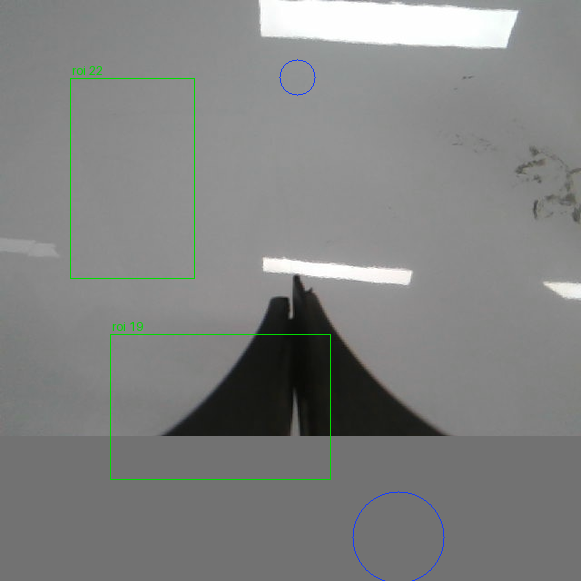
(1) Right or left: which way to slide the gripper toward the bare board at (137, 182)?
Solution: From what I can see, left.
